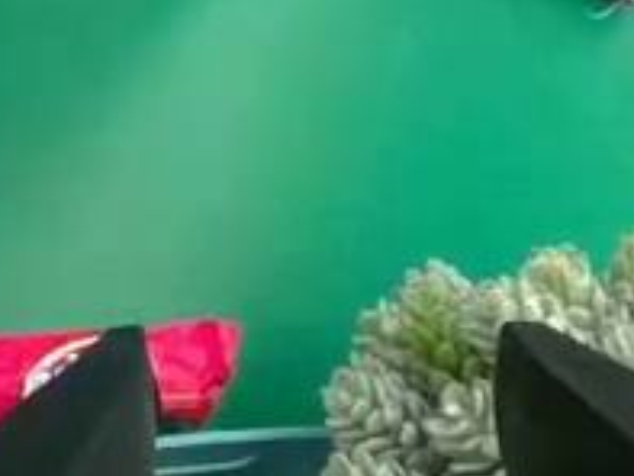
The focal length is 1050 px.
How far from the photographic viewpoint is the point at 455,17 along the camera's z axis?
411 millimetres

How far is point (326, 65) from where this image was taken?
1.209 ft

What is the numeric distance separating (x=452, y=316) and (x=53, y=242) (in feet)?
0.399

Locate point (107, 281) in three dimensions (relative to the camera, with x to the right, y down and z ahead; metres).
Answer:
(-0.061, 0.012, 0.298)

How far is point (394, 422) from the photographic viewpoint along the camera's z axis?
0.724ft

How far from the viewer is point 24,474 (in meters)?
0.070

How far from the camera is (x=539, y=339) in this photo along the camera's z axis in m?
0.101

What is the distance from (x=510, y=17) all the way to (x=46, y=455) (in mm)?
381

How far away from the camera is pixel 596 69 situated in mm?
444

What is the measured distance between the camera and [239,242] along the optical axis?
0.326m

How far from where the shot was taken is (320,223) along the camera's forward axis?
1.129 feet

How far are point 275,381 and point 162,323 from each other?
0.039 meters

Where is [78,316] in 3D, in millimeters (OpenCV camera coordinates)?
(-68, 22, 290)

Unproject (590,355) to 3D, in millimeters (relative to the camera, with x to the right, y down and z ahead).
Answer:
(24, 11, 97)

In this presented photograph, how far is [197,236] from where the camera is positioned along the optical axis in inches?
12.55

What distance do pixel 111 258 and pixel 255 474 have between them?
79mm
